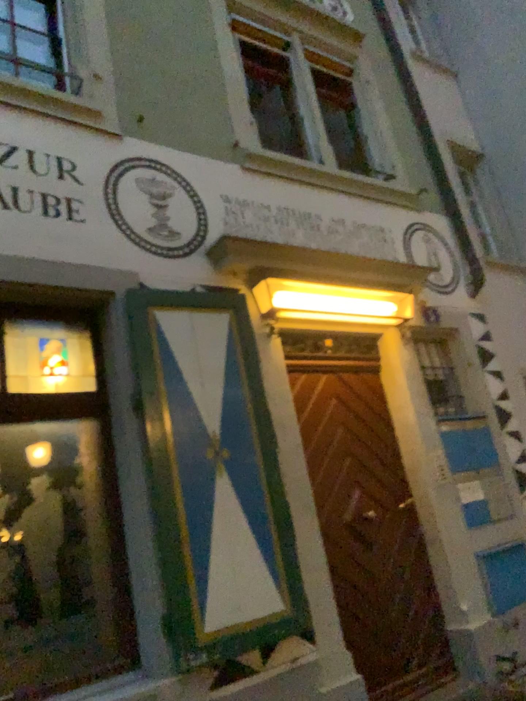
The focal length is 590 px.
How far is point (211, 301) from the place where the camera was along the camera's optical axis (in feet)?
11.3

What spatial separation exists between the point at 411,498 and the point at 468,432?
0.77 m

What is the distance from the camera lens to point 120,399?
3.14 metres

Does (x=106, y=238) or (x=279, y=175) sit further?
(x=279, y=175)

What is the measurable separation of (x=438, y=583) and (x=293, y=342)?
1.92m

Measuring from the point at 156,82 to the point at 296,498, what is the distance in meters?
2.88

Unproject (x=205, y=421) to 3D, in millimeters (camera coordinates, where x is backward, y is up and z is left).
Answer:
(-3160, -423, 302)

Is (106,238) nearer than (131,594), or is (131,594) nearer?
(131,594)

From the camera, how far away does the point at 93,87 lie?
3.62m

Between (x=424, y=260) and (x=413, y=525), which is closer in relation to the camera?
(x=413, y=525)

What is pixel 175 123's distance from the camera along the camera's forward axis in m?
3.94

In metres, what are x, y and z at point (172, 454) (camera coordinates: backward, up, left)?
(-2.96, -0.56, 0.45)

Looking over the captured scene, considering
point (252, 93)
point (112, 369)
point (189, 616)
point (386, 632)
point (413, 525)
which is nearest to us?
point (189, 616)

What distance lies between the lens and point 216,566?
291cm

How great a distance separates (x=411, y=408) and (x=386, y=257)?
1.19 m

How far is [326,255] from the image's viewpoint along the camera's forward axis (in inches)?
163

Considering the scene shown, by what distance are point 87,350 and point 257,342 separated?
3.41 ft

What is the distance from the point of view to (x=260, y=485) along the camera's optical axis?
10.5 feet

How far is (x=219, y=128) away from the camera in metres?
4.18

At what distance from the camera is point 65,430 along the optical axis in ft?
9.86

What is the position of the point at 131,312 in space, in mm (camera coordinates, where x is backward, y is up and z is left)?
(-3213, 169, 711)

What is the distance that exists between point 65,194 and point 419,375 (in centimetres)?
279

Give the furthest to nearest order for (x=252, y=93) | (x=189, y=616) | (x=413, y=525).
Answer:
1. (x=252, y=93)
2. (x=413, y=525)
3. (x=189, y=616)
